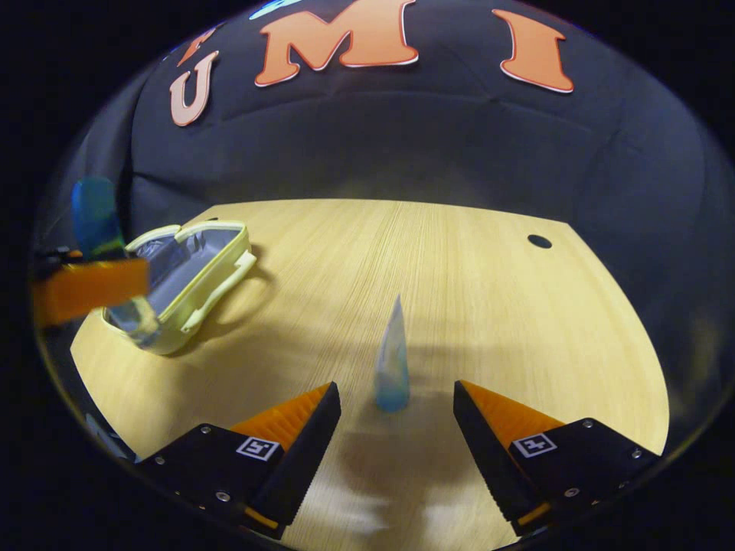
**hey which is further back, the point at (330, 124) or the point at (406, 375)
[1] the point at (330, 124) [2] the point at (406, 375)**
1

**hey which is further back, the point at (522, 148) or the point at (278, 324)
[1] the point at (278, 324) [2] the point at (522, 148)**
2

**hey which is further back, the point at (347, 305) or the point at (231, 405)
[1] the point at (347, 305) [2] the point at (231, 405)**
1

